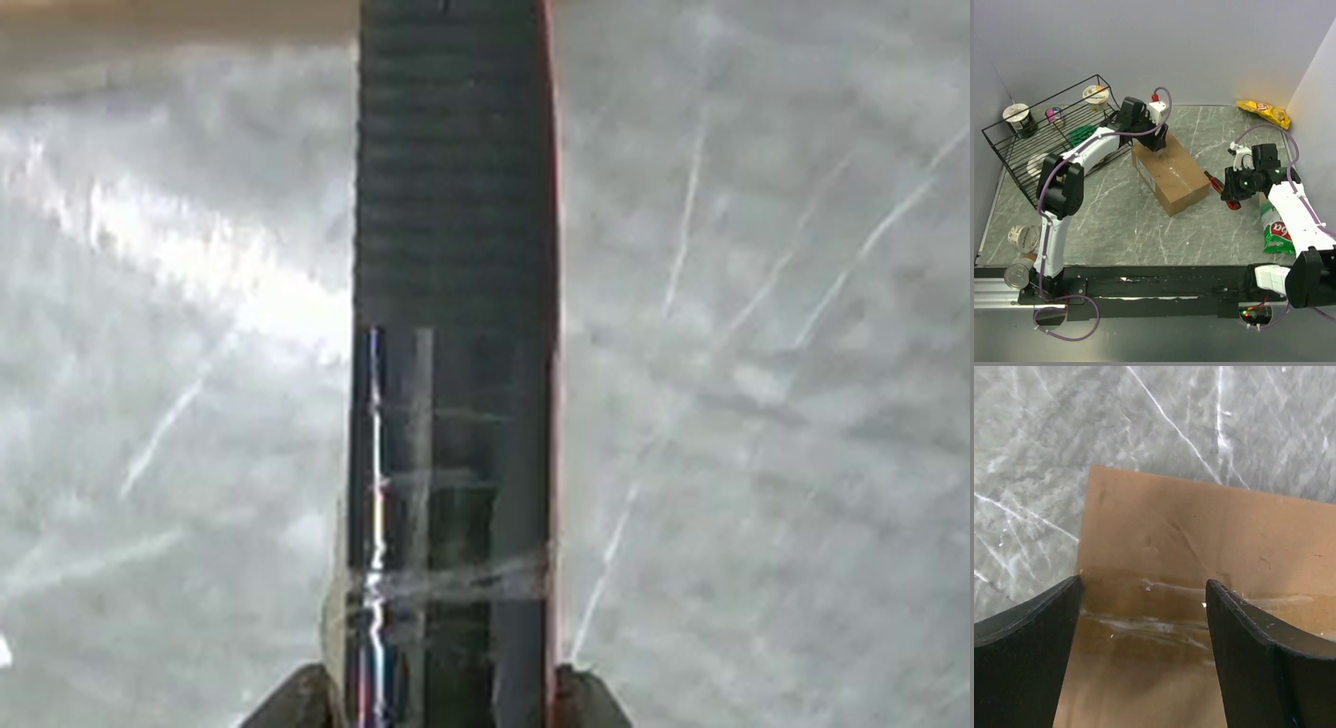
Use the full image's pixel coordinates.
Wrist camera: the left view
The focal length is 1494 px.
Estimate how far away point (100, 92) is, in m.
0.275
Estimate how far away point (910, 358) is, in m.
0.249
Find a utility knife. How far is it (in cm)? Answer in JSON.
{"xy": [456, 267], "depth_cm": 11.8}
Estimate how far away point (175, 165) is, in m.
0.275
